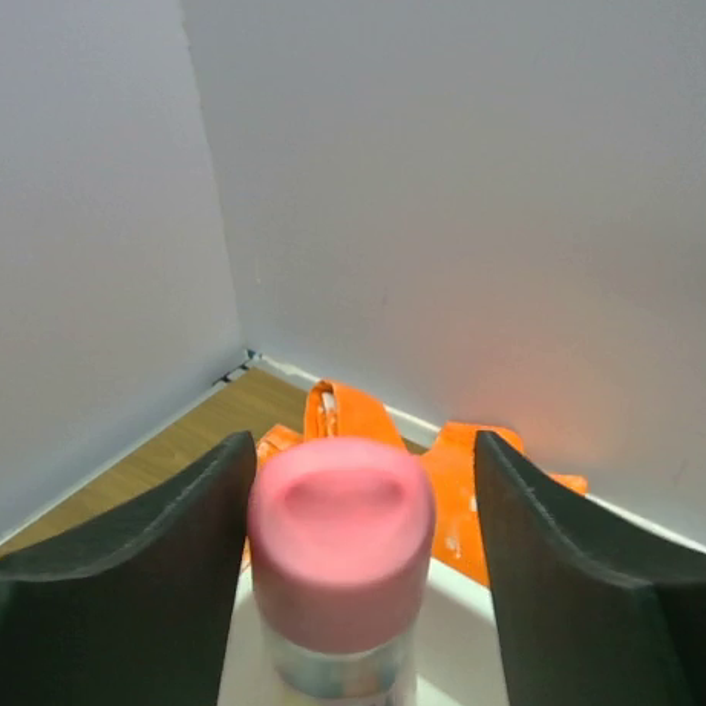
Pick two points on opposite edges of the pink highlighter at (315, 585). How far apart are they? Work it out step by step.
Real size ≈ 3.6 cm
Endpoints: (254, 585), (423, 585)
Size in the image = 423 - 254 = 169 px
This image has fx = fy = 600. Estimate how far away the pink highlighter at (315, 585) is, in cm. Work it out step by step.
Depth = focal length * real size / size in the image = 600 * 3.6 / 169 = 12.8 cm
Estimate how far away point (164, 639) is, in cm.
8.9
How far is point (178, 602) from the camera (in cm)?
9.5
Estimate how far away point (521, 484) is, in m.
0.107
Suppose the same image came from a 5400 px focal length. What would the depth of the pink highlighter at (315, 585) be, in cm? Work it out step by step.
Depth = focal length * real size / size in the image = 5400 * 3.6 / 169 = 115.0 cm
